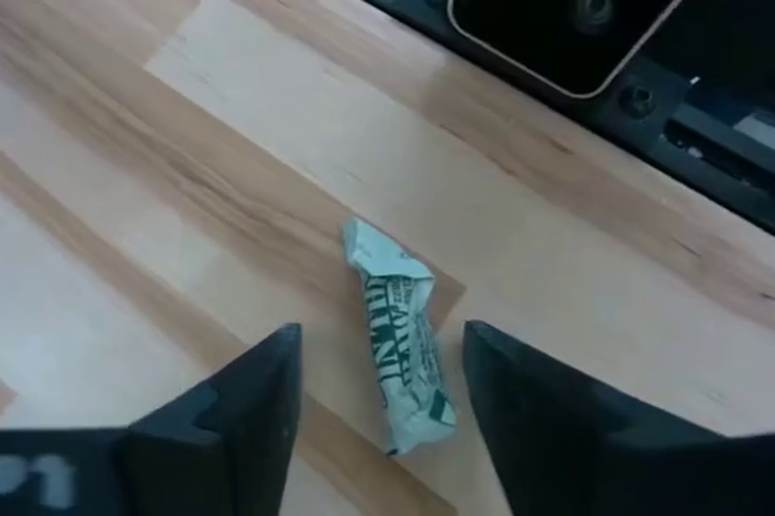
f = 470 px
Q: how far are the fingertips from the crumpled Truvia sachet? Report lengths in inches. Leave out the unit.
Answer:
0.5
